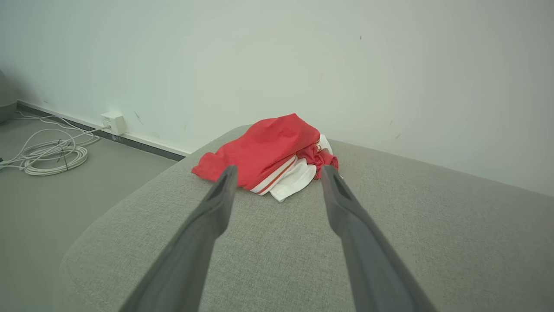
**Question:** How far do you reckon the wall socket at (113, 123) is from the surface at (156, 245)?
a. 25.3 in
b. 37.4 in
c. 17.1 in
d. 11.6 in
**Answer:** b

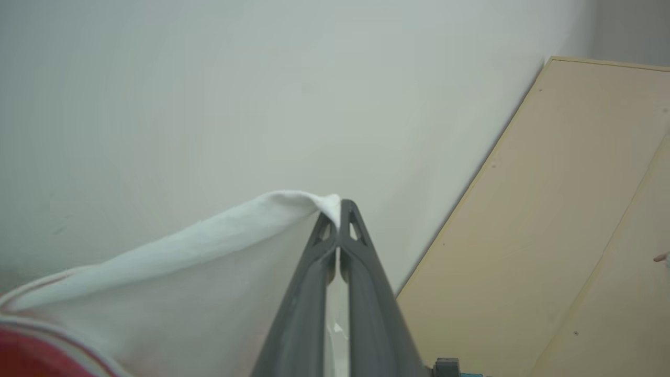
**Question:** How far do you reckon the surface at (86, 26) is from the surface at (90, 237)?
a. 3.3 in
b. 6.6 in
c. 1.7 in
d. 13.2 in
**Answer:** d

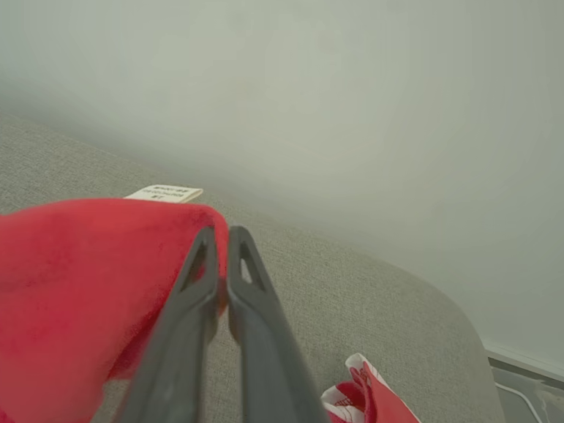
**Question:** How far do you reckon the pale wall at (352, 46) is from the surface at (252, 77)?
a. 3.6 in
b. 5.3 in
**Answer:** a

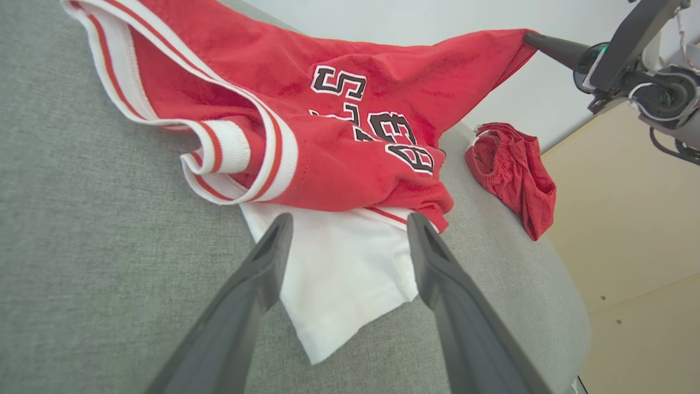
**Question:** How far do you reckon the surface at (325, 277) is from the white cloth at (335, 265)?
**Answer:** 0.4 in

